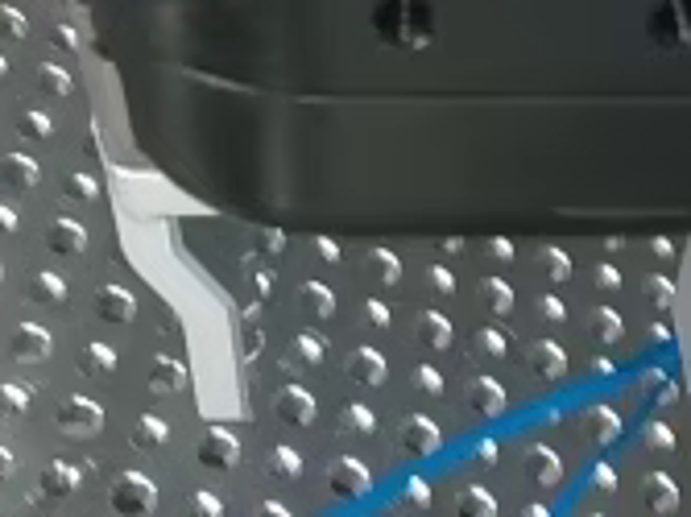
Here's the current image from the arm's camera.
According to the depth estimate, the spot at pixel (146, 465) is twenty-five centimetres from the camera.
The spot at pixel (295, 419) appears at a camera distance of twenty-seven centimetres.
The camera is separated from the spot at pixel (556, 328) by thirty centimetres.
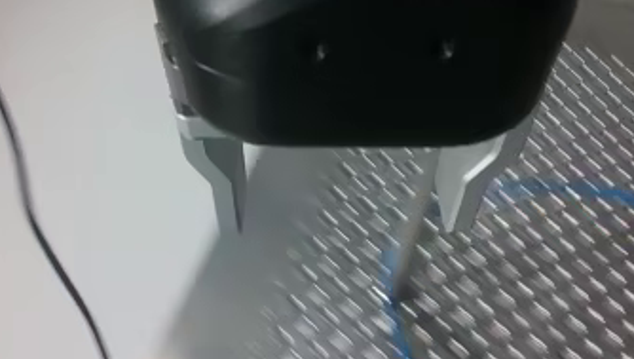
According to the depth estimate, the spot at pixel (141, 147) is thirty-nine centimetres from the camera.
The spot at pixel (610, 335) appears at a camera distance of thirty-three centimetres.
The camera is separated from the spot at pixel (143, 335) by thirty-two centimetres.
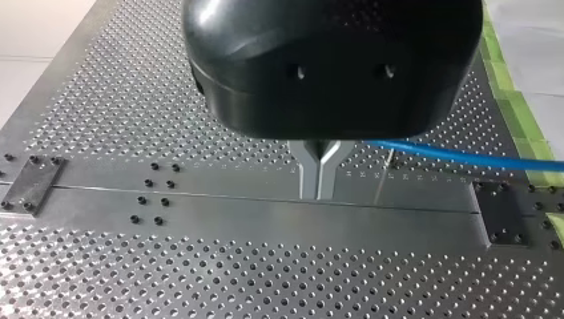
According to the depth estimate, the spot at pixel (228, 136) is sixty-two centimetres from the camera.
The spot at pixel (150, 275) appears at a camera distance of forty-seven centimetres.
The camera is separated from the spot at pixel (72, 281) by forty-seven centimetres.
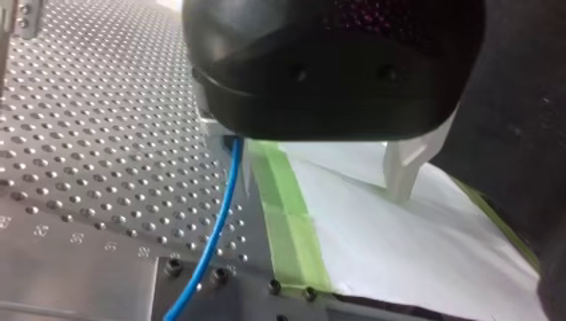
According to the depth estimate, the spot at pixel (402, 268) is thirty-nine centimetres from the camera.
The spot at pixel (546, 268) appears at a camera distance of fifty centimetres.
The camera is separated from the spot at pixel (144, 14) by sixty-nine centimetres.
